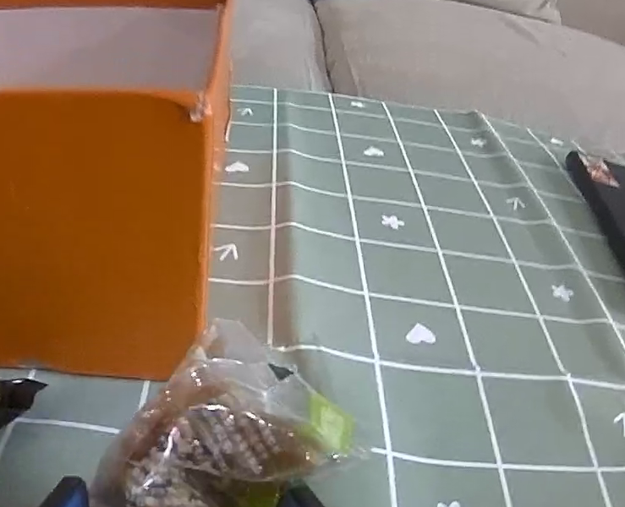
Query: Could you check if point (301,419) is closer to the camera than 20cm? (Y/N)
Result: Y
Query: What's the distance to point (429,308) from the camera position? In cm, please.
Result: 31cm
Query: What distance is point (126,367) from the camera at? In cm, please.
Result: 23cm
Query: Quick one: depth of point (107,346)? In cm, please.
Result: 23cm
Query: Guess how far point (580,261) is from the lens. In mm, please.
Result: 370mm
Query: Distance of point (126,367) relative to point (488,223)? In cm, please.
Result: 25cm
